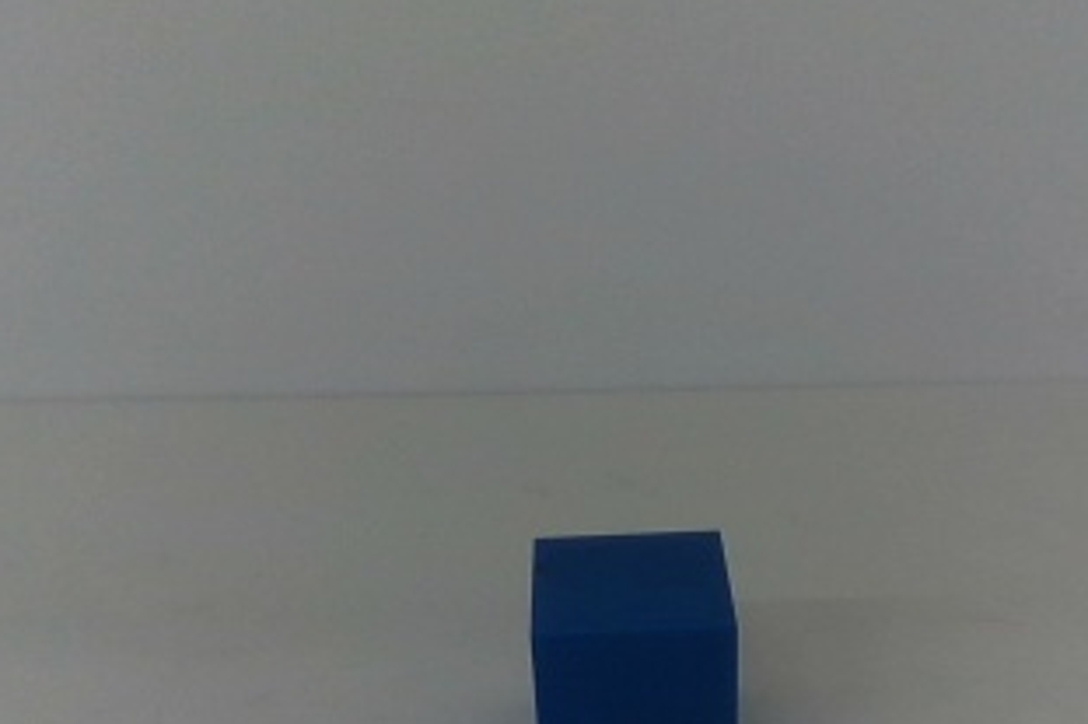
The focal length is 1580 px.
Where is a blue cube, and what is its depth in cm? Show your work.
Position in the image: (634, 666)
Edge pixels: (533, 666), (736, 666)
Apparent span = 736 - 533 = 203 px
True span ~ 4.9 cm
Distance = focal length * true span / apparent span = 1580 * 4.9 / 203 = 38.1 cm
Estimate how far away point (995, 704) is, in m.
0.439
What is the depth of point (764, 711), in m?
0.440
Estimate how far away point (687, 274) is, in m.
0.638
